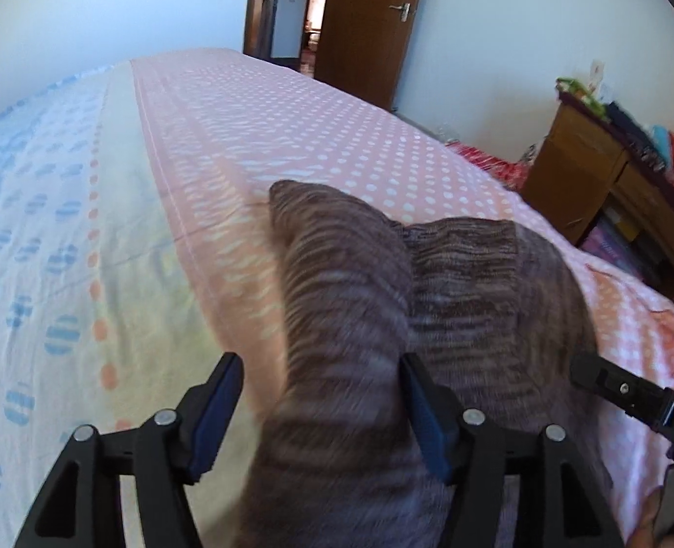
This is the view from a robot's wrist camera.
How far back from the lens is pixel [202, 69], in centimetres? 53.8 centimetres
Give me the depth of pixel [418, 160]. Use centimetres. 32.8 centimetres
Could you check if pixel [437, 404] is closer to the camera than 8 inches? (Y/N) Y
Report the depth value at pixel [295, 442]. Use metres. 0.079 metres
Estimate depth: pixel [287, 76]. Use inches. 21.4 inches
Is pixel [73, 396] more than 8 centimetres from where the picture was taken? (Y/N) Y
